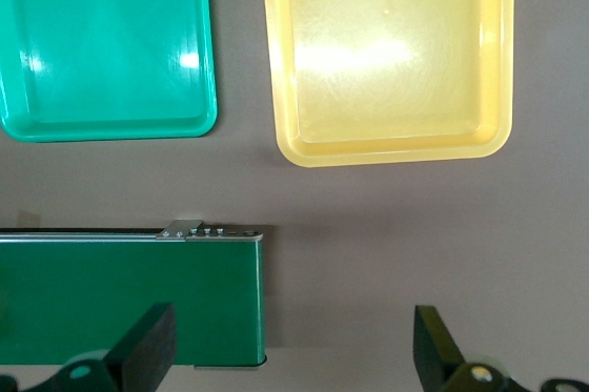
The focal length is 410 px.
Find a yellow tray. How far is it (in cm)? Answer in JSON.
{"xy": [386, 40], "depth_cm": 46.4}
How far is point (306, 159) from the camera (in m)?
0.46
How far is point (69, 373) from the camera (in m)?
0.10
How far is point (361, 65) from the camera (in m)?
0.47
